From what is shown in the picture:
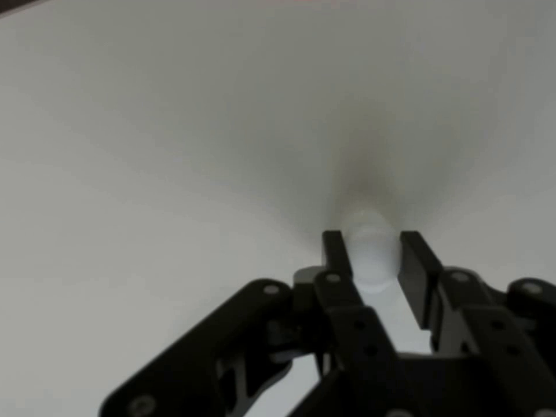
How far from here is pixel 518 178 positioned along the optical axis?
161mm

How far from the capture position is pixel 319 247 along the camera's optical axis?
174 millimetres

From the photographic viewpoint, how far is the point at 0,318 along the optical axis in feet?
0.645

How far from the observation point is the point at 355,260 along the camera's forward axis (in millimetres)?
158

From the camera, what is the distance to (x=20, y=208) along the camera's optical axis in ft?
0.609

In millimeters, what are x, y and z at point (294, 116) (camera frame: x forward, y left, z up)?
(165, -6, 36)

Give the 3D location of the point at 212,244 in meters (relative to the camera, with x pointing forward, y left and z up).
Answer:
(0.179, 0.027, -0.015)

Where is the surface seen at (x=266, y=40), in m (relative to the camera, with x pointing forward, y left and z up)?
(0.161, 0.004, 0.063)

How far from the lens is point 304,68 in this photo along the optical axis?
6.36 inches

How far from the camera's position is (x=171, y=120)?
17.1cm

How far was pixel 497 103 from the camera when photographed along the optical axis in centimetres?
15.6

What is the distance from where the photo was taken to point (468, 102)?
15.7cm

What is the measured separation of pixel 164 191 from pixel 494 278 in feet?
0.457

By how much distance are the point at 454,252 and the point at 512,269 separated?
0.024m

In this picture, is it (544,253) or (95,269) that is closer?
(544,253)

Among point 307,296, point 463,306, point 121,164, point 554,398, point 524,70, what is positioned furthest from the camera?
point 121,164

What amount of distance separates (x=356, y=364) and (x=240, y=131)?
110mm

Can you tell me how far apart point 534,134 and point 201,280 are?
14.4 centimetres

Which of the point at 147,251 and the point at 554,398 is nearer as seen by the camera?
the point at 554,398

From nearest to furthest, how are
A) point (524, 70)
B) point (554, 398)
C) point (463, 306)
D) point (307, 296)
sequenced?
point (554, 398)
point (463, 306)
point (307, 296)
point (524, 70)

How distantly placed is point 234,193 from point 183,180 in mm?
21

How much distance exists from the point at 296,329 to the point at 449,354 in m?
0.041

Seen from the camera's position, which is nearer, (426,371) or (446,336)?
(426,371)
